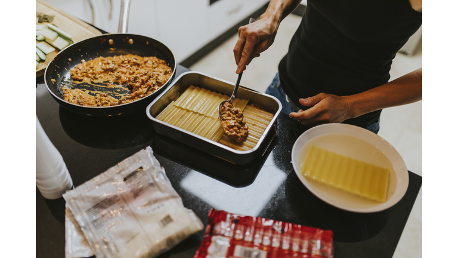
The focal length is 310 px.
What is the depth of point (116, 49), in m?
0.887
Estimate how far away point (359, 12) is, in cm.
66.8
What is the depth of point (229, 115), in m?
0.681
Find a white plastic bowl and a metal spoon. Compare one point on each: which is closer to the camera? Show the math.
White plastic bowl: pixel (342, 195), depth ≈ 56.4 cm
Metal spoon: pixel (234, 92), depth ≈ 72.5 cm
Depths: 56.4 < 72.5
Answer: white plastic bowl
